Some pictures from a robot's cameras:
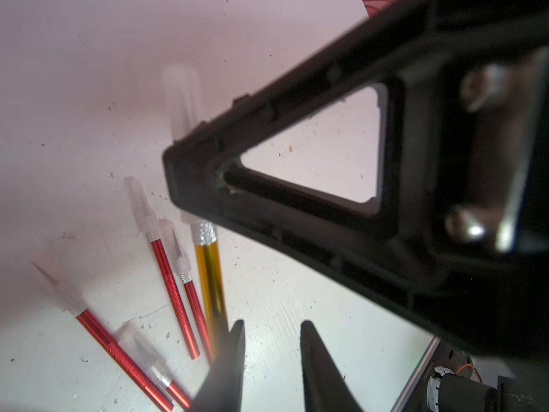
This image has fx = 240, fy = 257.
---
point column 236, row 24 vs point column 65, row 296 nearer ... point column 65, row 296
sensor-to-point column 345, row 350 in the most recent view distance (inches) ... 10.7
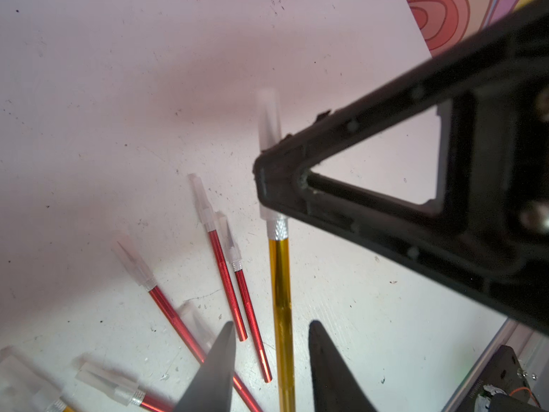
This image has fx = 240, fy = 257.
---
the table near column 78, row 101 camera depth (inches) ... 7.7
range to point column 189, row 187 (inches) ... 8.6
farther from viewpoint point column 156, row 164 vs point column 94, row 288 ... point column 156, row 164
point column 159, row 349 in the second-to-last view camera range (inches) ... 7.2
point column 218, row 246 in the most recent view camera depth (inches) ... 8.5
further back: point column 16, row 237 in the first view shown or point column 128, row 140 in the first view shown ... point column 128, row 140 in the first view shown
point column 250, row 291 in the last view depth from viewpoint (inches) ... 8.8
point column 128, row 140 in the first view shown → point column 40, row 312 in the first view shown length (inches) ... 5.1
